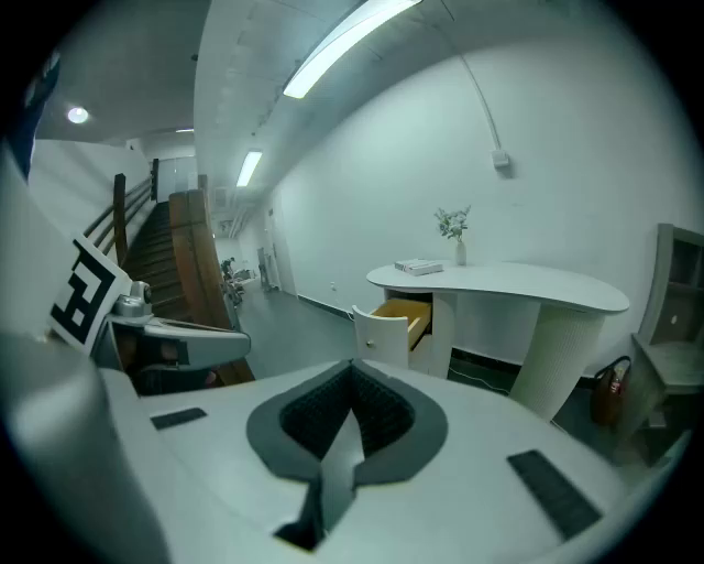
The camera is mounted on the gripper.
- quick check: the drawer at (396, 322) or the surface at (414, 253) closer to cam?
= drawer at (396, 322)
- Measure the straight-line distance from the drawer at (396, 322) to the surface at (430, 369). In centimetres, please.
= 54.1
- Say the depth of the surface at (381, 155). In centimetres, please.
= 114.5
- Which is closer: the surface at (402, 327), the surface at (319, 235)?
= surface at (402, 327)
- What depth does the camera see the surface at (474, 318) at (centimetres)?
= 94.1
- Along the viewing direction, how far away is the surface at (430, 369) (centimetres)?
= 80.6
